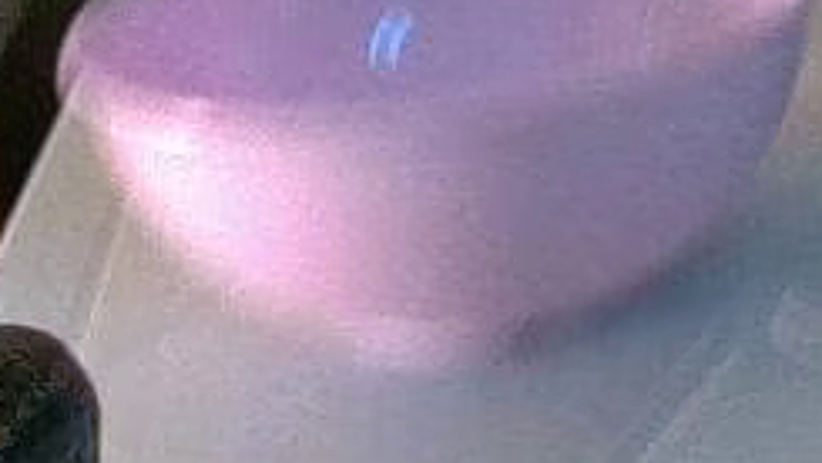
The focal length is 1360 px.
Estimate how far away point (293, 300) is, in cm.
23.7
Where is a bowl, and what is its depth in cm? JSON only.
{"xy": [286, 135], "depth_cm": 20.0}
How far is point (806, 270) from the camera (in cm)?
26.7
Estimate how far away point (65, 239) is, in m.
0.327
